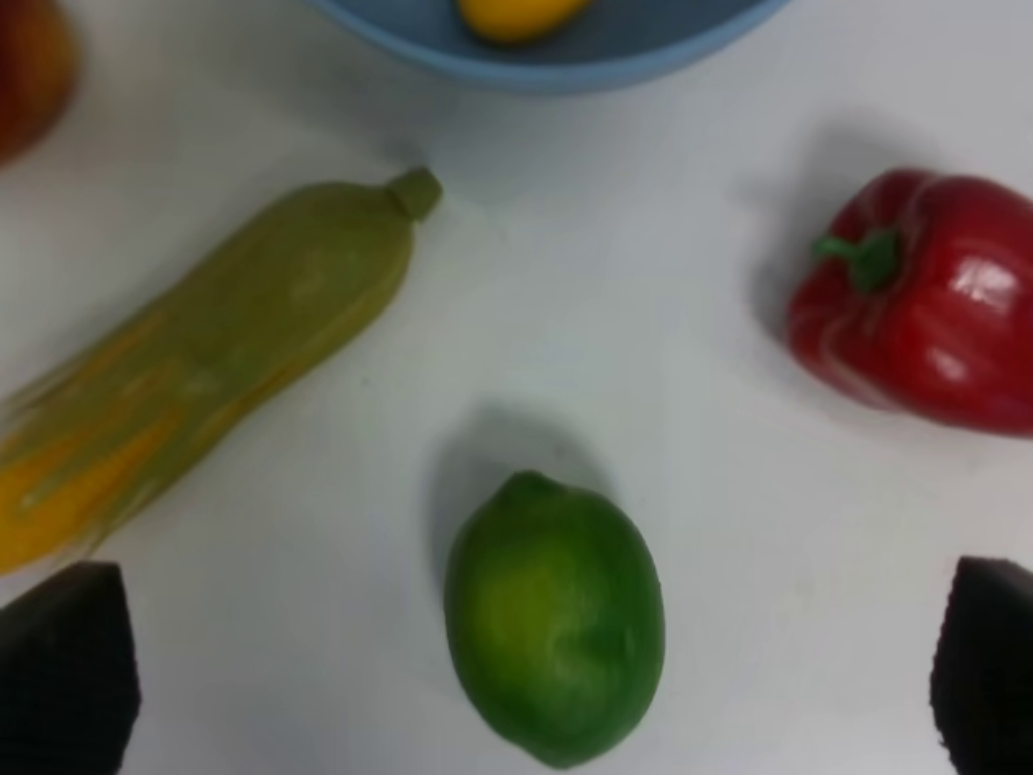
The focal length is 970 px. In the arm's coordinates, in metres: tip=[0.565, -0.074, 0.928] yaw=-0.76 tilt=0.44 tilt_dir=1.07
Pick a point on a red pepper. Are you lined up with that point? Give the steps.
Red pepper: at (912, 314)
Spot straight below the gripper: (592, 527)
Offset right in the picture ≈ 0.077 m
Offset up in the picture ≈ 0.051 m
Picture right, in the arm's axes = (cos(yaw), sin(yaw)) = (cos(-0.76), sin(-0.76)) = (0.725, -0.689)
Picture up, in the arm's axes = (-sin(yaw), cos(yaw)) = (0.689, 0.725)
Move = offset right × picture right + offset up × picture up = 0.077 × (0.725, -0.689) + 0.051 × (0.689, 0.725) = (0.091, -0.016) m
Goal = tip + move = (0.565, -0.074) + (0.091, -0.016) = (0.656, -0.090) m
Length of the move = √(0.091² + (-0.016)²) = 0.092 m
Lined up (within 0.02 m)? 0.092 ≥ 0.02, so no
